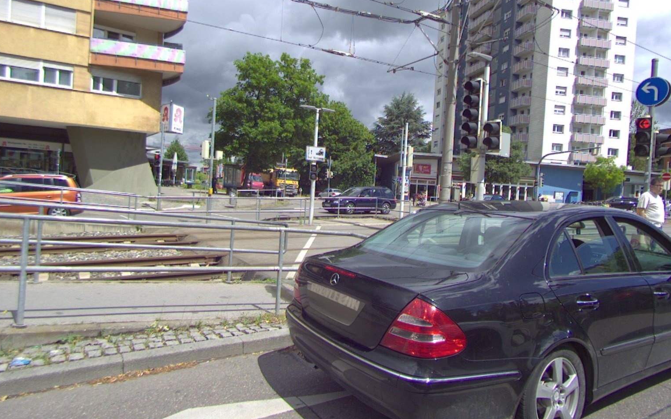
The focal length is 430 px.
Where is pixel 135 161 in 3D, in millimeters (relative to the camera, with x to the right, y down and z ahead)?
(-11714, -2670, 24483)

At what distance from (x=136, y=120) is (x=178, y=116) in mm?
2286

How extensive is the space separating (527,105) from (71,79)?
65.3 m

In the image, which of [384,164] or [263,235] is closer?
[263,235]

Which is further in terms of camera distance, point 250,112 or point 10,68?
point 250,112

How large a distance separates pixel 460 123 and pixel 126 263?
7.06 metres

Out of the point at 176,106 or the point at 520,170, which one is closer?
the point at 176,106

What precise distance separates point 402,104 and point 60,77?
6467 cm

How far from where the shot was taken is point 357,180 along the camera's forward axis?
6098 centimetres

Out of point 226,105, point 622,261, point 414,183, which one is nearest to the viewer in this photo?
point 622,261

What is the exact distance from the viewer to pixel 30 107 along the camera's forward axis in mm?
20890

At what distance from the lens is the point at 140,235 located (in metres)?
11.4

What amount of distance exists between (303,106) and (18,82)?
18700 millimetres

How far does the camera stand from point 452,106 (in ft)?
44.8

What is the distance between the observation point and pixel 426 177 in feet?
199

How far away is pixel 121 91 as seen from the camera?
23.0 metres

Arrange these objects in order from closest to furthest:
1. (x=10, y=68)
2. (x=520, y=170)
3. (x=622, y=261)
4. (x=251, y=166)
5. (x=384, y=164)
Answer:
(x=622, y=261) → (x=10, y=68) → (x=251, y=166) → (x=520, y=170) → (x=384, y=164)

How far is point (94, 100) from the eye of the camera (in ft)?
73.1

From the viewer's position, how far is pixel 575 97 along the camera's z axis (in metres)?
66.3

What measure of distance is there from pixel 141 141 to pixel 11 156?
746 centimetres

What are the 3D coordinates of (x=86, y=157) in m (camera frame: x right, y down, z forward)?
(-14.02, -2.80, 23.41)

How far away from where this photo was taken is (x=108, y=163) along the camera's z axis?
24004mm

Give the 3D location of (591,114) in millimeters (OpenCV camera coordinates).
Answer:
(38407, -13854, 66837)
